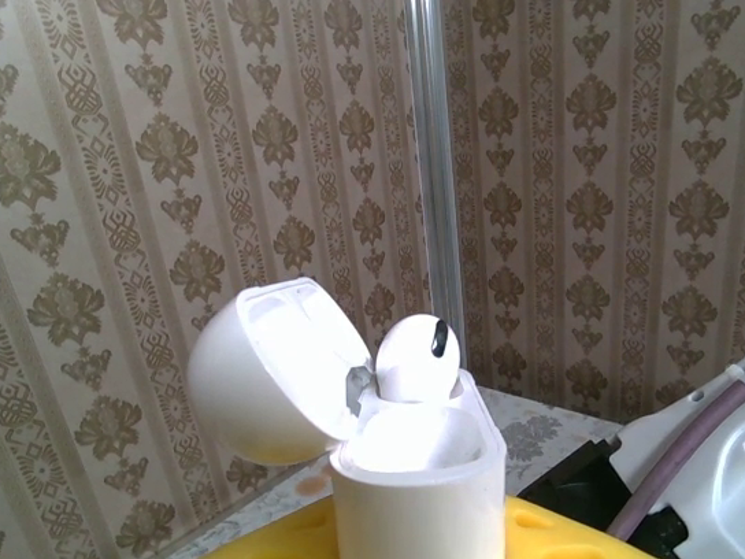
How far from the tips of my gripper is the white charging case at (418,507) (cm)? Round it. 4
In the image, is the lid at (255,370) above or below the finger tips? above
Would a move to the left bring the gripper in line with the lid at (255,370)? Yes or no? yes
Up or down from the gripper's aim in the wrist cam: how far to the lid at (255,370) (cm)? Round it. 4 up
